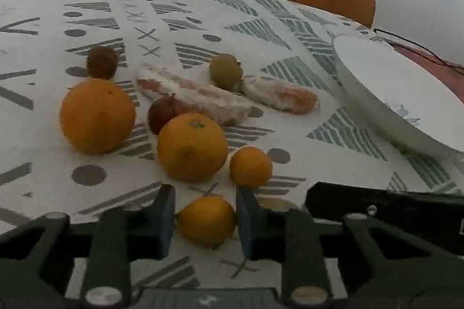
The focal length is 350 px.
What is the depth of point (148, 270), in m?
0.14
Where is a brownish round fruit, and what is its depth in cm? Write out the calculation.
Position in the image: (102, 62)
Opposite edges: (86, 61), (118, 64)
Apparent size = √((118 − 86)² + (64 − 61)²) = 32 px
Physical size ≈ 2.2 cm
Depth = focal length × physical size ÷ apparent size = 350 × 2.2 ÷ 32 = 24.1 cm
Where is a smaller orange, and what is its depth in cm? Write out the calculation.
Position in the image: (251, 167)
Opposite edges: (228, 163), (272, 171)
Apparent size = √((272 − 228)² + (171 − 163)²) = 45 px
Physical size ≈ 2.5 cm
Depth = focal length × physical size ÷ apparent size = 350 × 2.5 ÷ 45 = 19.4 cm
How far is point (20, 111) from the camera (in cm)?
18.7
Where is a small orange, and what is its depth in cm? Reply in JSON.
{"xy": [207, 218], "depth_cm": 15.4}
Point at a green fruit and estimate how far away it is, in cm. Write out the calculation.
Position in the image: (225, 70)
Opposite edges: (209, 71), (242, 74)
Apparent size = √((242 − 209)² + (74 − 71)²) = 33 px
Physical size ≈ 2.7 cm
Depth = focal length × physical size ÷ apparent size = 350 × 2.7 ÷ 33 = 28.6 cm
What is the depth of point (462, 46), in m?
0.80
